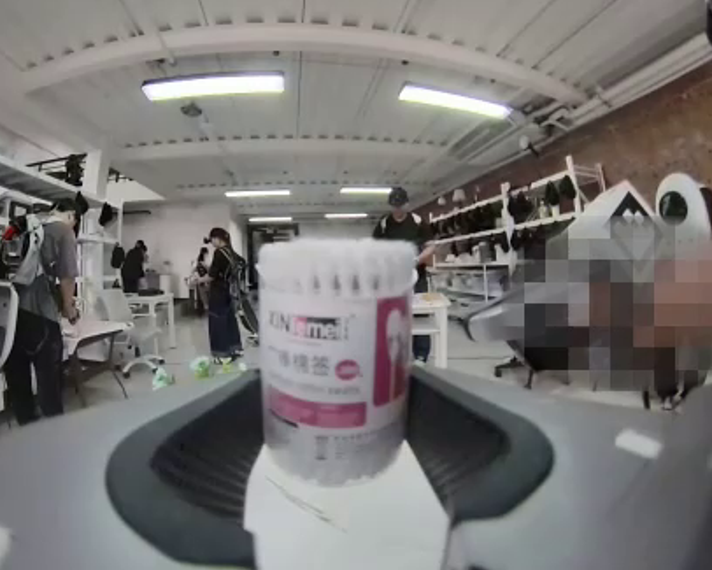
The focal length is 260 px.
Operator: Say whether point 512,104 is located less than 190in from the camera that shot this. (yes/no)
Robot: yes
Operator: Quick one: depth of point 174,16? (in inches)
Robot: about 39.1in
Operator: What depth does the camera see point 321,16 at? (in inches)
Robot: about 51.3in
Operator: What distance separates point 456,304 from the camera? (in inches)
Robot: about 166.0in
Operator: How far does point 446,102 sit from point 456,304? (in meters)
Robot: about 3.050m
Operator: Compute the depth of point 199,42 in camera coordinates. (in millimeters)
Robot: about 1172mm
